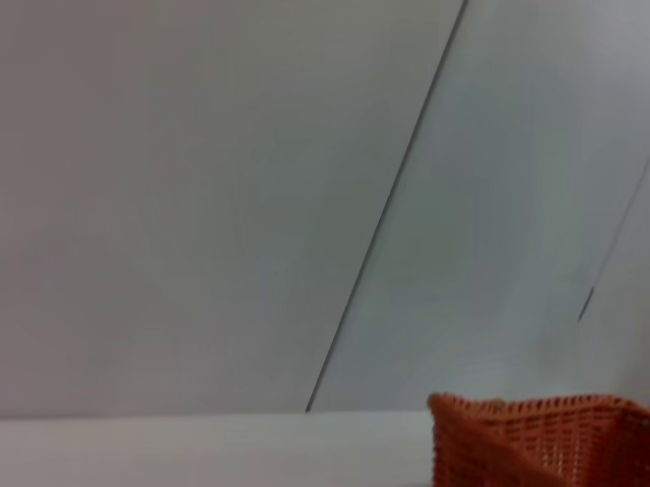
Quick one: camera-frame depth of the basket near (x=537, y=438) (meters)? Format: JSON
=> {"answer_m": 0.403}
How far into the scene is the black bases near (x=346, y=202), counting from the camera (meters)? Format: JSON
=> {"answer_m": null}
